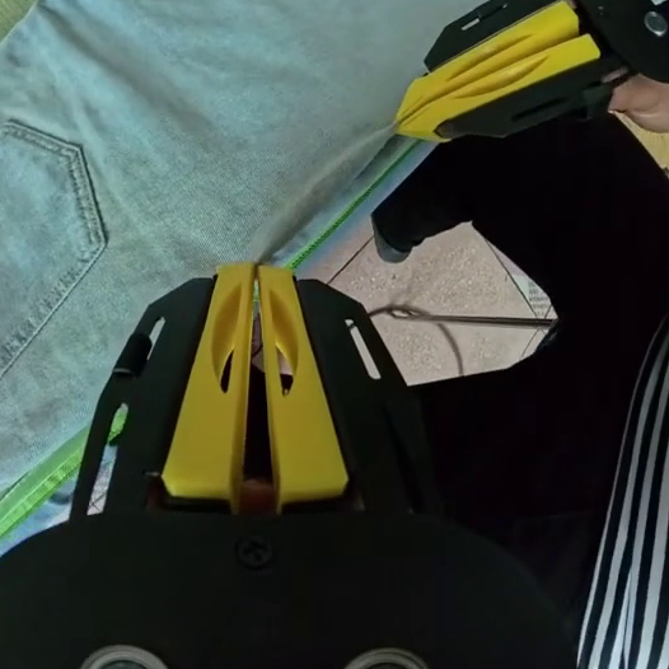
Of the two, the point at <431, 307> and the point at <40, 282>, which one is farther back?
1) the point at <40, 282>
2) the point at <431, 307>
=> 2) the point at <431, 307>
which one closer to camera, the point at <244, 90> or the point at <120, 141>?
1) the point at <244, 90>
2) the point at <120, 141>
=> 2) the point at <120, 141>
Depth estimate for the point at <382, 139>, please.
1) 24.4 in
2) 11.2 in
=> 2) 11.2 in
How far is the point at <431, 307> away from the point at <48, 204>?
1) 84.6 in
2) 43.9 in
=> 2) 43.9 in
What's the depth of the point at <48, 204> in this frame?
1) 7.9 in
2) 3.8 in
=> 1) 7.9 in
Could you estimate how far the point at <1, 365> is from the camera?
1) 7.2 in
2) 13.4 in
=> 1) 7.2 in
